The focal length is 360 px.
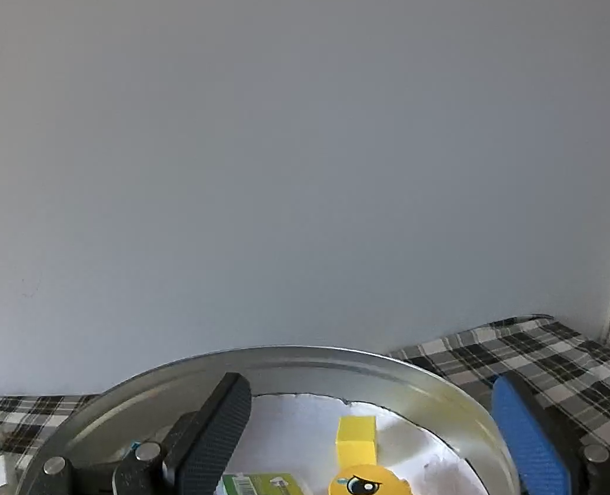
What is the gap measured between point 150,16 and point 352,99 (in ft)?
0.736

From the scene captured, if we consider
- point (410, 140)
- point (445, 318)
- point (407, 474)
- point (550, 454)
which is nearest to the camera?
point (550, 454)

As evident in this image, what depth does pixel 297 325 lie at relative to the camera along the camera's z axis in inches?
13.90

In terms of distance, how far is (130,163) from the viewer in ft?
1.009

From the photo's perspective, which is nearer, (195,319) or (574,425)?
(574,425)

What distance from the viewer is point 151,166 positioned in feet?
1.021

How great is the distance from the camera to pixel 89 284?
1.044 feet

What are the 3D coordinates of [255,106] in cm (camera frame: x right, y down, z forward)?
(-4.9, -13.0, 31.5)

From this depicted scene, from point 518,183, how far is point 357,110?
20.5cm

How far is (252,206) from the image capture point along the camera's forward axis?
330 millimetres

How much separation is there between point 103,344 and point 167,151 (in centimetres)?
20.3

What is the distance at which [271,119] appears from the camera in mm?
318

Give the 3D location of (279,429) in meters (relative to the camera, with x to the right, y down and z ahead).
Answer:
(-0.023, 0.136, 0.249)

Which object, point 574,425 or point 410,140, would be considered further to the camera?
point 410,140

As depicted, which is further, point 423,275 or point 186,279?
point 423,275

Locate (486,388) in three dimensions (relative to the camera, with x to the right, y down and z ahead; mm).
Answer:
(159, 125, 275)

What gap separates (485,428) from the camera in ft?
0.502

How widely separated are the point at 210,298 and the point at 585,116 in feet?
1.693

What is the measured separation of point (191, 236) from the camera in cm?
32.6

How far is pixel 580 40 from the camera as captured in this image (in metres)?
0.335

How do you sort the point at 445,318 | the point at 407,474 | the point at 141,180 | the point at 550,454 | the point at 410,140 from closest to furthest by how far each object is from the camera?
the point at 550,454 → the point at 407,474 → the point at 141,180 → the point at 410,140 → the point at 445,318

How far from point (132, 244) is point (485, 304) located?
0.387 meters

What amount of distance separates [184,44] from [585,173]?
1.657 ft
